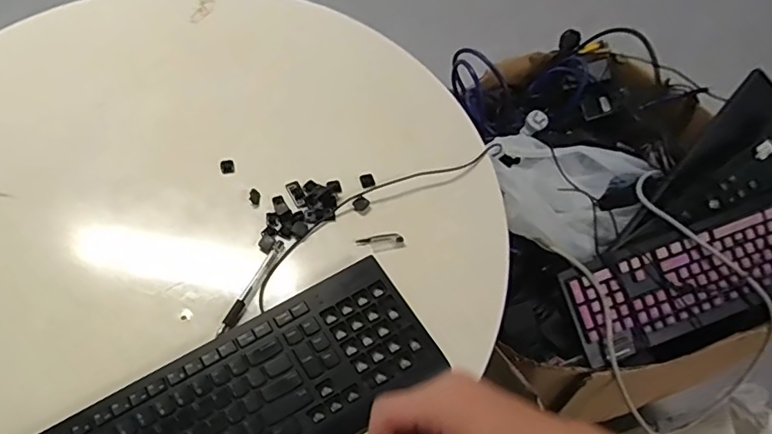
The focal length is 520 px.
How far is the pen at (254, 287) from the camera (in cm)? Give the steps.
Opposite edges: (282, 241), (222, 333)
True size parallel to the image plane ≈ 11.5 cm
Size in pixels = sqrt((282 - 222)^2 + (333 - 241)^2) = 110 px
Distance from the camera = focal length * true size / size in pixels = 520 * 11.5 / 110 = 54.4 cm
